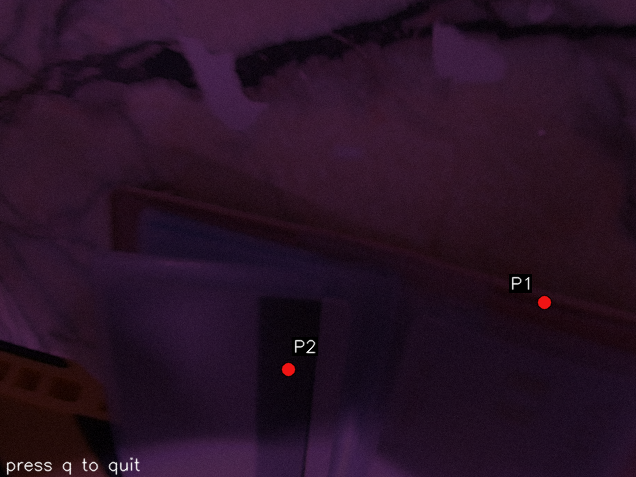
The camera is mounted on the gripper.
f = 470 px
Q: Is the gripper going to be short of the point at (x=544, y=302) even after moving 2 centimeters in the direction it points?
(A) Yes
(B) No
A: B
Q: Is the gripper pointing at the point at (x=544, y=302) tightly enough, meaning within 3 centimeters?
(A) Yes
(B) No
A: B
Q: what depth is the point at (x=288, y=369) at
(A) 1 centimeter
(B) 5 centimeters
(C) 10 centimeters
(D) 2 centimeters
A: C
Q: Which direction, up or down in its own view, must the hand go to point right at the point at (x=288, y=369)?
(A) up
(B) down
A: A
